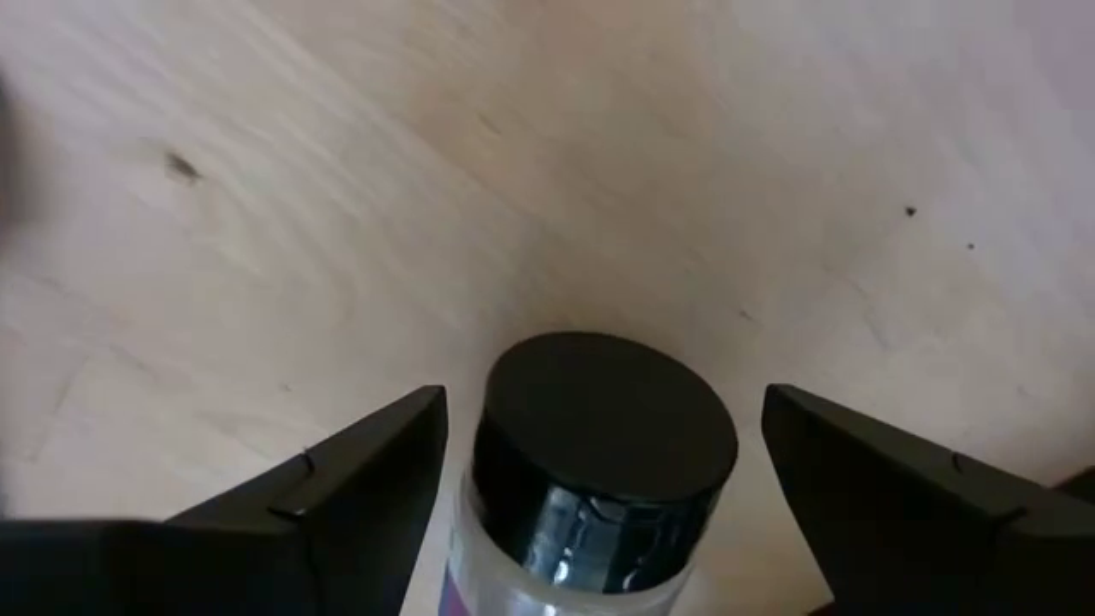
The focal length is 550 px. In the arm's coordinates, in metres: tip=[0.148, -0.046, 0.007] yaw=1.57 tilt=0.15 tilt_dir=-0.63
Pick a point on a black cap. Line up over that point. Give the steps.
Black cap: pixel (606, 438)
Going straight down, the gripper lands at: (603, 405)
Offset right in the image ≈ 0.000 m
Offset up in the image ≈ 0.007 m, after correcting for the viewing angle (in raw pixels, the point is below the landing spot)
Image right, in the arm's axes = (cos(yaw), sin(yaw)) = (cos(1.57), sin(1.57)) = (0.001, 1.000)
Image up, in the arm's axes = (-sin(yaw), cos(yaw)) = (-1.000, 0.001)
Move = offset right × image right + offset up × image up = 0.000 × (0.001, 1.000) + 0.007 × (-1.000, 0.001) = (-0.007, 0.000) m
Goal = tip + move = (0.148, -0.046) + (-0.007, 0.000) = (0.141, -0.046) m
Length of the move = √((-0.007)² + 0.000²) = 0.007 m
Lined up before the move (within 0.02 m)? 0.007 < 0.02, so yes
